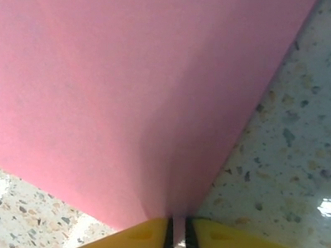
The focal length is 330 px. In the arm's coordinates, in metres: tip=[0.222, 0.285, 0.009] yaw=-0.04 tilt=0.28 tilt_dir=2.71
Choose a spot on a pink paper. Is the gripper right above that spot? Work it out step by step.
Pink paper: at (134, 60)
Where the gripper would land: (180, 233)
Offset right in the image ≈ -0.011 m
Offset up in the image ≈ 0.050 m
Image right, in the arm's axes = (cos(yaw), sin(yaw)) = (cos(-0.04), sin(-0.04)) = (0.999, -0.040)
Image up, in the arm's axes = (-sin(yaw), cos(yaw)) = (0.040, 0.999)
Move = offset right · image right + offset up · image up = -0.011 · (0.999, -0.040) + 0.050 · (0.040, 0.999) = (-0.009, 0.050) m
Target = tip + move = (0.222, 0.285) + (-0.009, 0.050) = (0.213, 0.335) m
Length of the move = √((-0.009)² + 0.050²) = 0.051 m
Lined up (within 0.02 m)? 0.051 ≥ 0.02, so no
